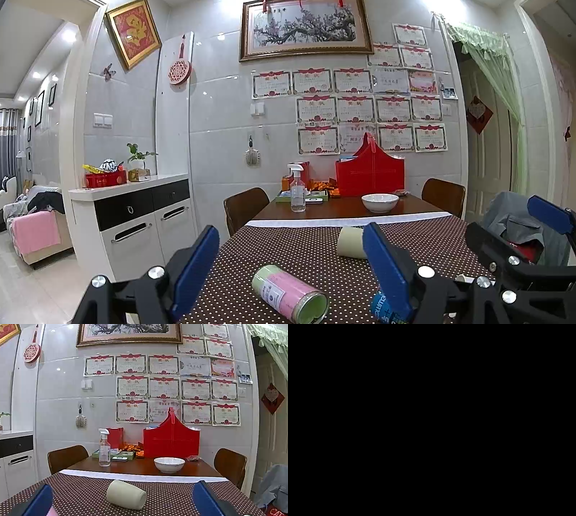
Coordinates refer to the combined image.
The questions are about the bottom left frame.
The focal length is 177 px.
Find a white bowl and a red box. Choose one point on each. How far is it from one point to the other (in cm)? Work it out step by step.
White bowl: pixel (169, 464), depth ≈ 85.2 cm
Red box: pixel (172, 441), depth ≈ 122.3 cm
Difference across the image ≈ 15.5 cm
Depth difference = 122.3 − 85.2 = 37.1 cm
Total distance = √(difference across the image² + depth difference²) = √(15.5² + 37.1²) = 40.2 cm
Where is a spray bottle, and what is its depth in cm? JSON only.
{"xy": [104, 451], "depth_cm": 102.4}
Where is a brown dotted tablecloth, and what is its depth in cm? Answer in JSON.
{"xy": [87, 514], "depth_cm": 46.6}
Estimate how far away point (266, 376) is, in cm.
168.4
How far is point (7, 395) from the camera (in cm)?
158.9
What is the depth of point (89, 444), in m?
1.552
